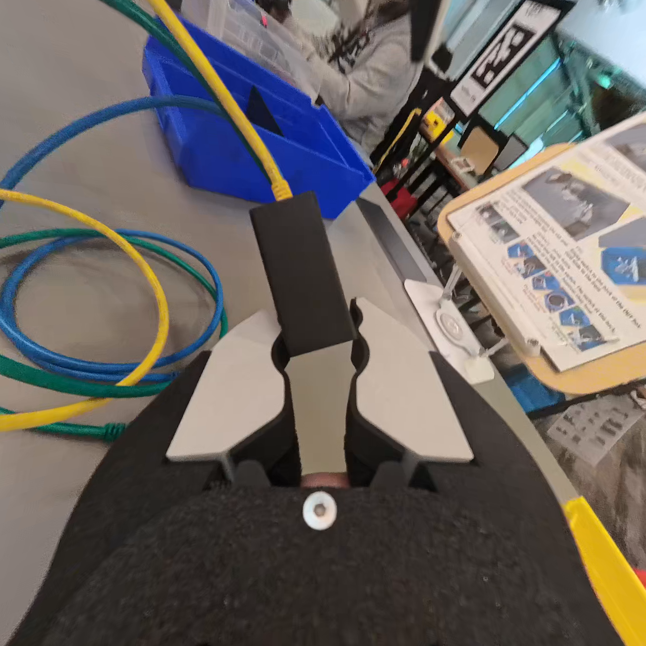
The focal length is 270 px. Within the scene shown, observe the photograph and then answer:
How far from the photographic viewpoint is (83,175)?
26.4 centimetres

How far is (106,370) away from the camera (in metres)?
0.180

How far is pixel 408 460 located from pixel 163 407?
0.064 m

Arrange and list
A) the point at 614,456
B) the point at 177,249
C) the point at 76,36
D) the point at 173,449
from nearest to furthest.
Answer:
the point at 173,449 < the point at 177,249 < the point at 76,36 < the point at 614,456

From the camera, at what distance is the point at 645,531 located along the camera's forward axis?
7.084 ft

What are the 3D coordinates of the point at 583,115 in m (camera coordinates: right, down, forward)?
(4.532, -3.603, 4.708)

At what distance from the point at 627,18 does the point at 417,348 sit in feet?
21.159

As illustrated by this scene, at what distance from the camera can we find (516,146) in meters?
2.766

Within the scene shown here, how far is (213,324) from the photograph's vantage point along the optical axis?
0.233 meters

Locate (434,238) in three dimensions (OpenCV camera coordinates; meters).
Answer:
(1.364, -1.032, 3.304)

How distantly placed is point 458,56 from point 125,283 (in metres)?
6.870

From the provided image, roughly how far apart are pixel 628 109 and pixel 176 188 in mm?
6865

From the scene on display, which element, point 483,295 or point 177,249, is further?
point 483,295

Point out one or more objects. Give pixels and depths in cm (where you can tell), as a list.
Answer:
- tilted board (559, 262): 37.6 cm
- yellow cord (281, 187)
- black switch (300, 272): 9.0 cm
- blue bin (300, 170): 37.4 cm
- loose green plug (111, 431)
- seated person (367, 70): 95.1 cm

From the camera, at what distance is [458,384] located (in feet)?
0.266

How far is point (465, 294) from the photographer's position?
9.051 ft

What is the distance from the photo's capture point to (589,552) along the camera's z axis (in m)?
0.255

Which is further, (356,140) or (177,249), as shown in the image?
(356,140)
